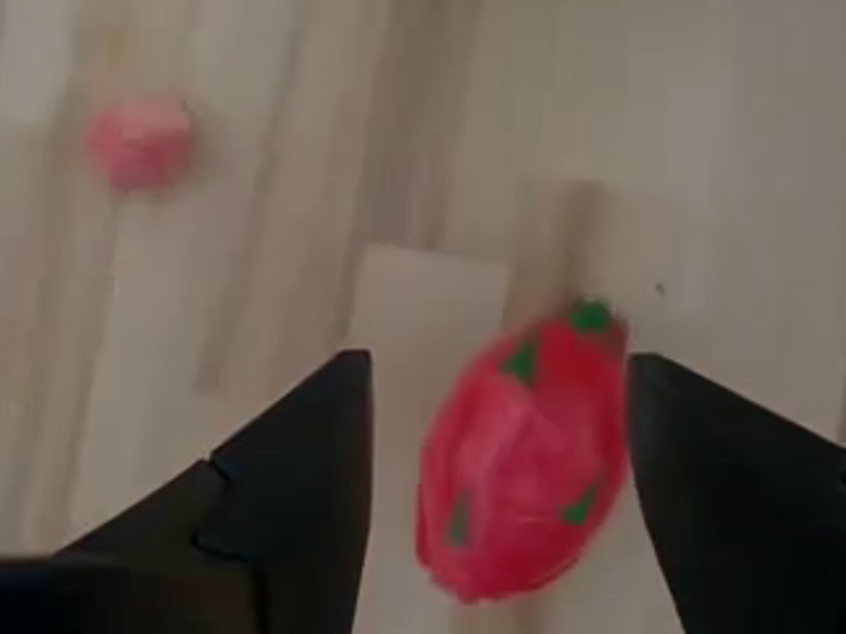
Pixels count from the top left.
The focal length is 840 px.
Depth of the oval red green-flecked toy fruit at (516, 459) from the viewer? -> 0.183 m
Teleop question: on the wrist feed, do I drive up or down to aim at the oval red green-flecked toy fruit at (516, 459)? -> down
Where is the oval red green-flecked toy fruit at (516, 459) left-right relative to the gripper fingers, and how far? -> 0.009 m right
